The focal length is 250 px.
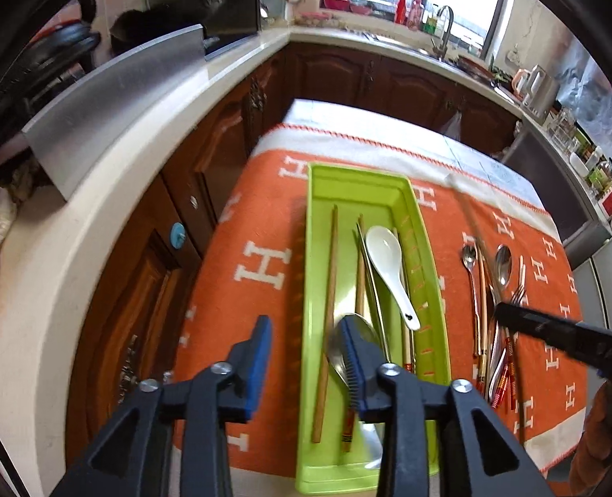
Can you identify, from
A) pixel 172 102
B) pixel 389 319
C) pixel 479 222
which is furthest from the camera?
pixel 479 222

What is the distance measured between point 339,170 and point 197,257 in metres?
0.288

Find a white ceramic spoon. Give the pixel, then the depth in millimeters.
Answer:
[387,254], 239 millimeters

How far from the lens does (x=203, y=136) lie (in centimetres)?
33.9

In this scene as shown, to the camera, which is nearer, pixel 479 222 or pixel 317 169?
pixel 317 169

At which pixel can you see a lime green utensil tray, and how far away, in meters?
[422,284], 0.209 meters

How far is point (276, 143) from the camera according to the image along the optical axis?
13.60 inches

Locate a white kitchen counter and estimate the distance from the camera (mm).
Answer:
(104, 183), 154 mm

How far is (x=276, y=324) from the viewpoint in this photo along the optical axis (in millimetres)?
204

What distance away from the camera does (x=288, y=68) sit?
781 millimetres

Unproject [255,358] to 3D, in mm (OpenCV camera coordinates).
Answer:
(-19, 41, 84)

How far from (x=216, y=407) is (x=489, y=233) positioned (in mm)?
398

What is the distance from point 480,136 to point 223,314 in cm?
126.3

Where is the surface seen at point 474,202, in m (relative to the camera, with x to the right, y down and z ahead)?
(0.275, -0.078, 0.327)

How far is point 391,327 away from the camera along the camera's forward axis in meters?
0.211

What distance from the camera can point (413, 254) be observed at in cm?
23.1

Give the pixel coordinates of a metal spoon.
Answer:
(336, 350)

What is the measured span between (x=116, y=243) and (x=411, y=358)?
1.001ft

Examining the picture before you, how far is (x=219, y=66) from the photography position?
32.5cm

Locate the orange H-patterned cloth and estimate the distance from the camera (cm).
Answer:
(259, 270), 22.9 cm

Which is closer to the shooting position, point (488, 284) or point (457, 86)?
point (488, 284)

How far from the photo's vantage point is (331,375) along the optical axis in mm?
184
